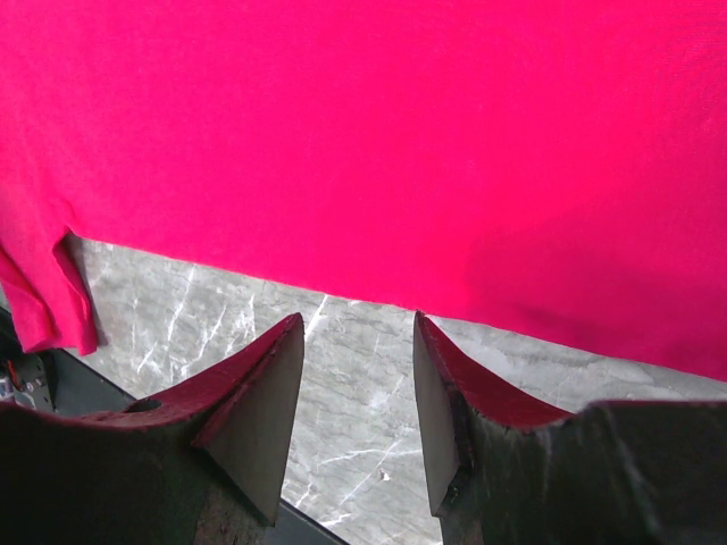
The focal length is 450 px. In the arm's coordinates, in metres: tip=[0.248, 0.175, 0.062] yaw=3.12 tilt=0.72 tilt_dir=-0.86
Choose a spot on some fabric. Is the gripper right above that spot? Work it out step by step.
Fabric: at (508, 165)
Spot straight below the gripper: (420, 278)
Error right in the image ≈ 0.032 m
Error up in the image ≈ 0.049 m
Image right, in the arm's axes = (cos(yaw), sin(yaw)) = (cos(3.12), sin(3.12)) = (-1.000, 0.022)
Image up, in the arm's axes = (-sin(yaw), cos(yaw)) = (-0.022, -1.000)
Move = error right × image right + error up × image up = 0.032 × (-1.000, 0.022) + 0.049 × (-0.022, -1.000) = (-0.033, -0.048) m
Target = tip + move = (0.248, 0.175) + (-0.033, -0.048) = (0.215, 0.127) m
Distance to move = √((-0.033)² + (-0.048)²) = 0.058 m
Lined up (within 0.02 m)? 0.058 ≥ 0.02, so no
